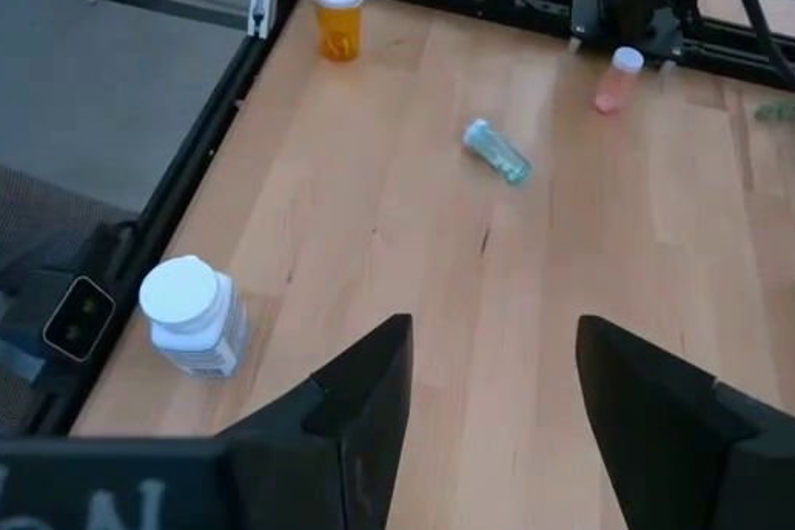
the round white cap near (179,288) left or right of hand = left
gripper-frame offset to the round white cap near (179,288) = left 156mm, then down 54mm, then forward 149mm
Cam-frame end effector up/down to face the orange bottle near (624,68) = up
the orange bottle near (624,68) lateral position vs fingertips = right 151mm
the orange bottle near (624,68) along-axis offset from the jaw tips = 394mm
